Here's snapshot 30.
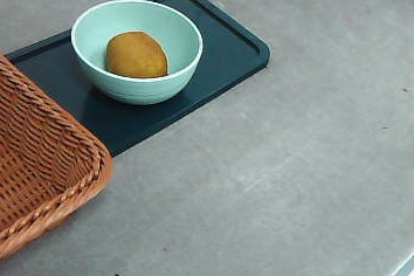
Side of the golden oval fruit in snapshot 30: left.
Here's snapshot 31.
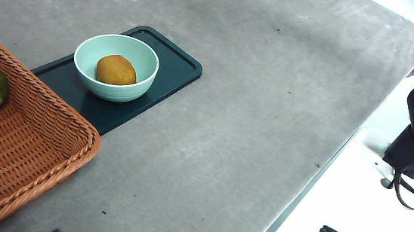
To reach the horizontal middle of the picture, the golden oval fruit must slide right.
